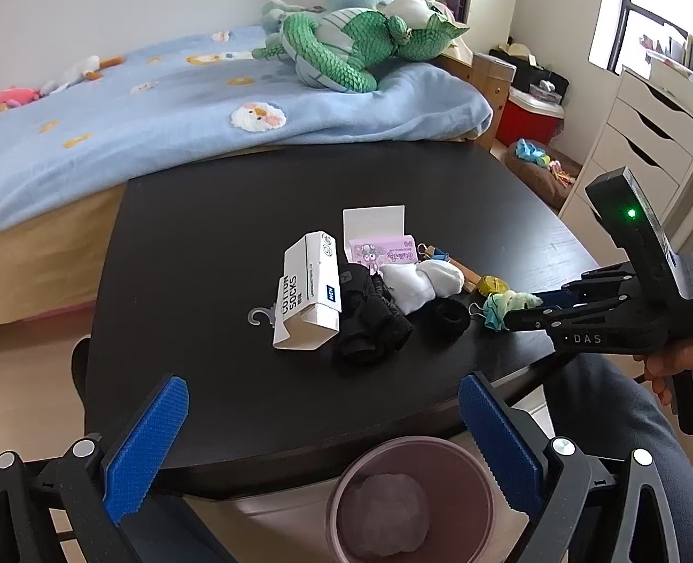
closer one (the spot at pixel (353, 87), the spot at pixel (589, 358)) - The spot at pixel (589, 358)
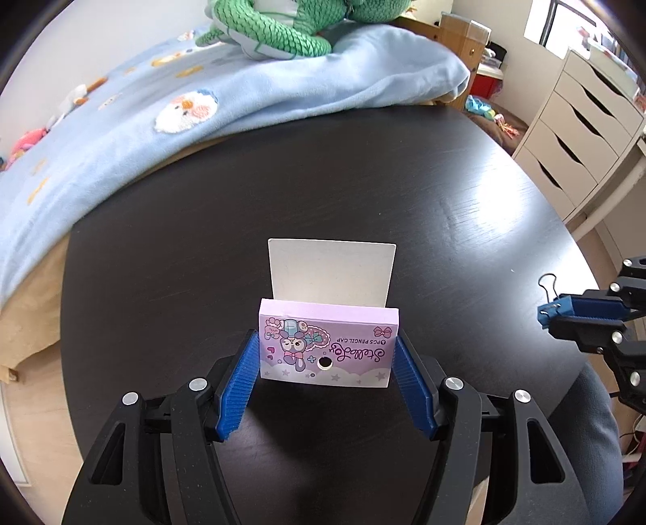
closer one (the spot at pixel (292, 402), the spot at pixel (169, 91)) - The spot at pixel (292, 402)
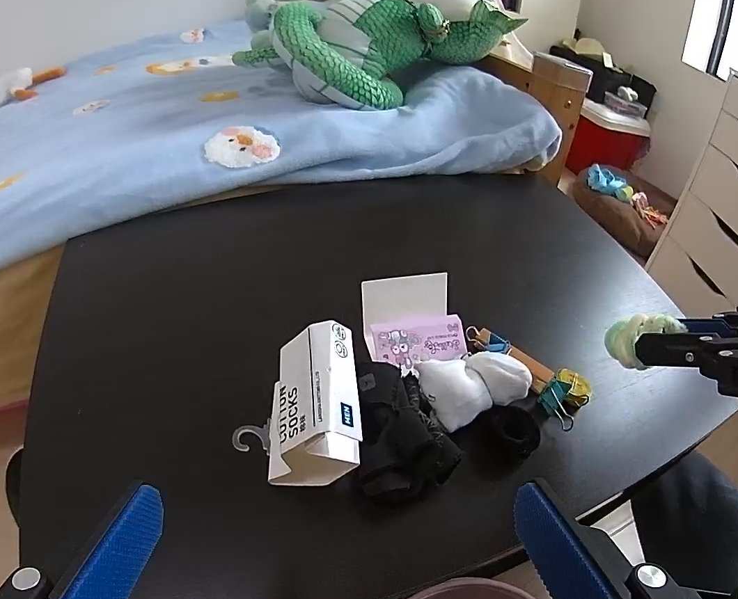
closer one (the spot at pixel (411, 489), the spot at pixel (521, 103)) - The spot at pixel (411, 489)
